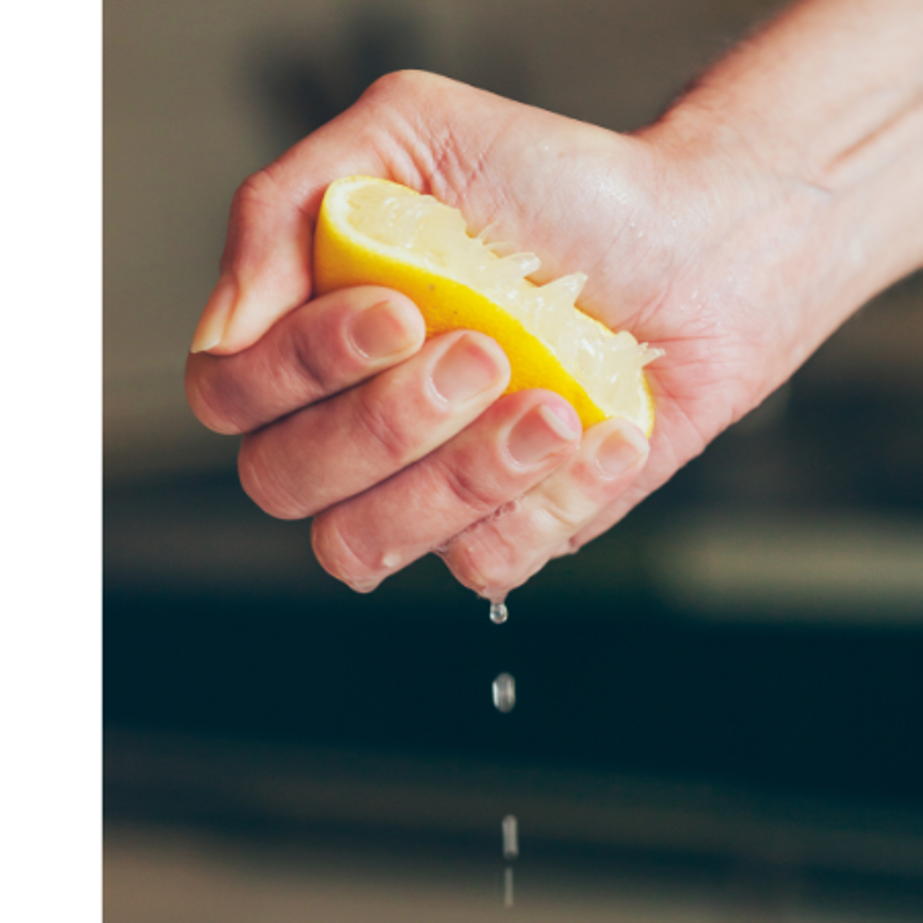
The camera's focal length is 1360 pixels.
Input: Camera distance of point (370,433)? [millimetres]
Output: 262 mm.
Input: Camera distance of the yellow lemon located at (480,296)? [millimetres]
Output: 243 mm.
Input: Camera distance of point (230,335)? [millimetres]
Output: 255 mm.
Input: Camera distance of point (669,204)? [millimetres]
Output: 307 mm.
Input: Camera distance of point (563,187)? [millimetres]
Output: 288 mm.
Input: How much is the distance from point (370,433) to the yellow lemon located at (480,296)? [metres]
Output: 0.038 m.
